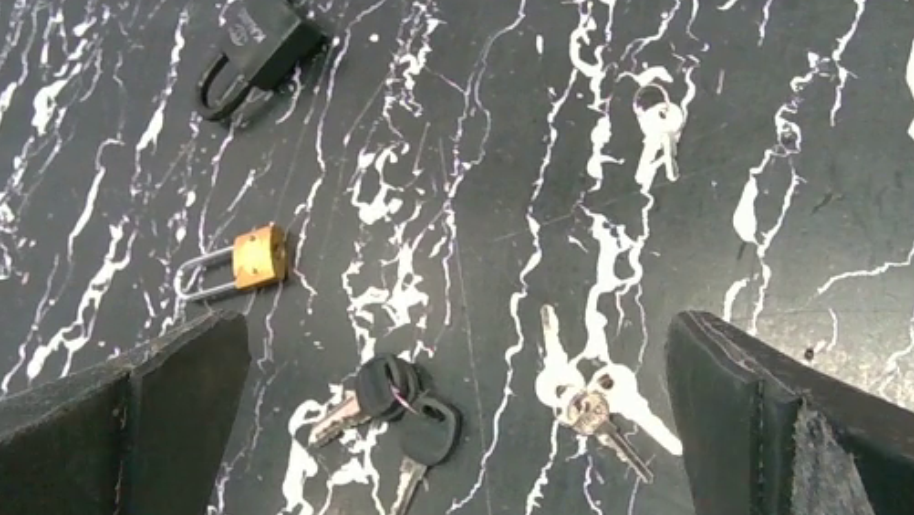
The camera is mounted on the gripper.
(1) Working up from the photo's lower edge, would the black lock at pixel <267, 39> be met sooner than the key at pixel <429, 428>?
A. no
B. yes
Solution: A.
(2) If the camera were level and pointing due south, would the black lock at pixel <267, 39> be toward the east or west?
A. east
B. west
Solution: A.
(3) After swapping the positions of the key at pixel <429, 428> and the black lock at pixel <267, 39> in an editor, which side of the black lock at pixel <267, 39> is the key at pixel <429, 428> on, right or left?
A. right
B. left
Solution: B.
